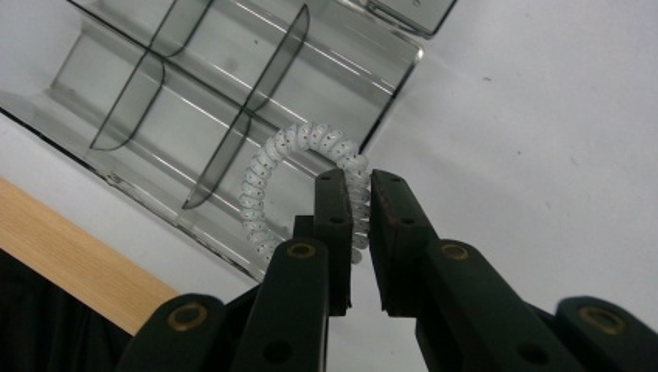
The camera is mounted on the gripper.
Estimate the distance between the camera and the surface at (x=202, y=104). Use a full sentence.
The picture puts the surface at (x=202, y=104) at a depth of 0.192m.
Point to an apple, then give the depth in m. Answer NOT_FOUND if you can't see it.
NOT_FOUND
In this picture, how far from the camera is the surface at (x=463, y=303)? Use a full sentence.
The surface at (x=463, y=303) appears at a camera distance of 0.055m.
